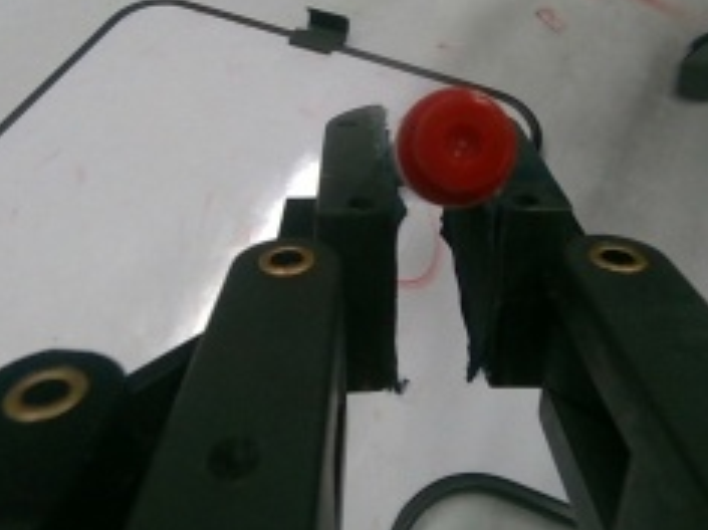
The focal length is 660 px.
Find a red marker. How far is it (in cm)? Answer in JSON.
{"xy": [459, 149], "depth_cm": 8.7}
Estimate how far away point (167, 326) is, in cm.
16.8
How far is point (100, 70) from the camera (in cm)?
22.4
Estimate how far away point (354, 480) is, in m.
0.147
